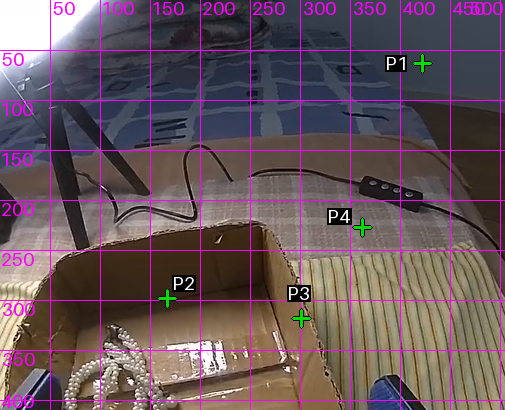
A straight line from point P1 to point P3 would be 1.644 m long.
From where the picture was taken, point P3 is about 0.204 m away.
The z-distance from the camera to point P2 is 0.283 m.
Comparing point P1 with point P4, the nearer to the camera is point P4.
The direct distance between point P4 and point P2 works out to 0.196 m.
